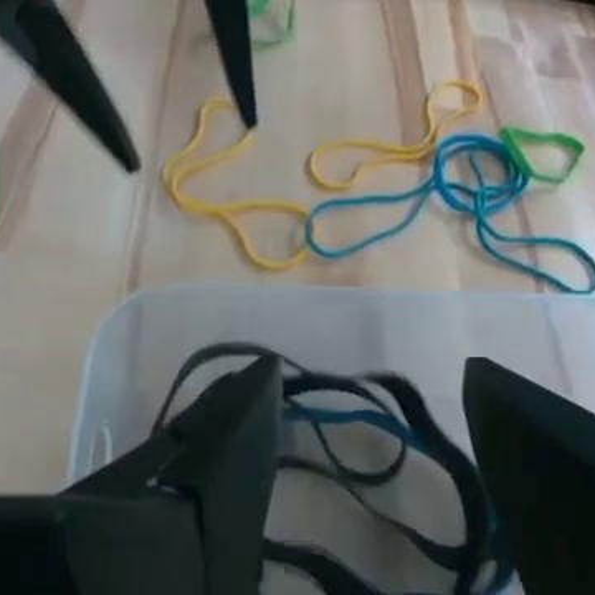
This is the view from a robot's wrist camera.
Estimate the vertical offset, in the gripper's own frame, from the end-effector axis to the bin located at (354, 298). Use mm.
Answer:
It's 40 millimeters down in the gripper's frame.
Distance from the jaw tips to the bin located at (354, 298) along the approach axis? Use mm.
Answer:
The bin located at (354, 298) is 157 millimeters ahead.
